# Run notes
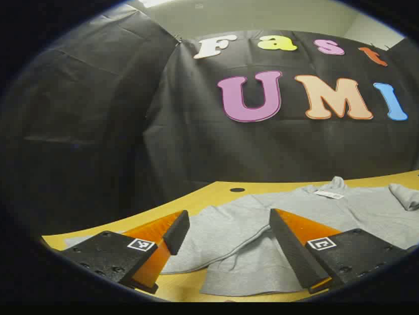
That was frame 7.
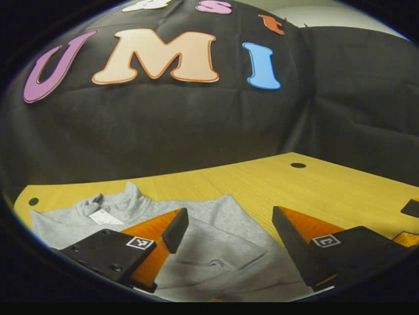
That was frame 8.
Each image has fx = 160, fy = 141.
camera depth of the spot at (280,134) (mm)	607
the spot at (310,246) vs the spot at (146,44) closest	spot at (310,246)
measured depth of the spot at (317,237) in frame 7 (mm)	73
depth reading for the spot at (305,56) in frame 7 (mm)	562
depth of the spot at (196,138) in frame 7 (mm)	791
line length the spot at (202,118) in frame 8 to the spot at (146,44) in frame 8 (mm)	351
